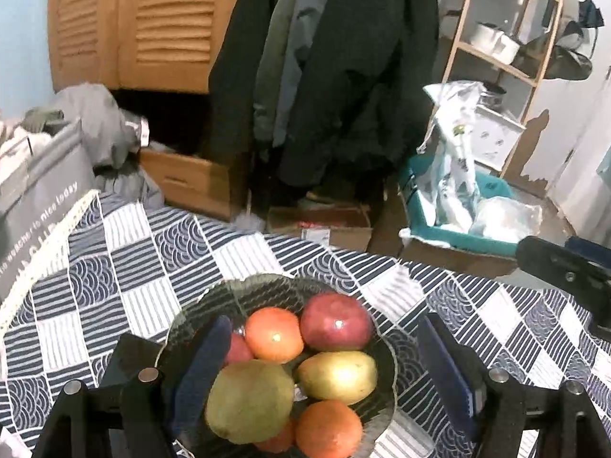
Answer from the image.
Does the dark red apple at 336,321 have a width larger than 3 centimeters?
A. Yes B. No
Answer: A
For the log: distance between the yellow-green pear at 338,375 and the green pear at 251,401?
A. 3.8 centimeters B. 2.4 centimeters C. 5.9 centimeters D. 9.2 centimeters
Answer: D
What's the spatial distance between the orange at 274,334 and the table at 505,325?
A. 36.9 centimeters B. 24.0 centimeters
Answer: A
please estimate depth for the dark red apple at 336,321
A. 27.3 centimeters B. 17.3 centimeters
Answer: A
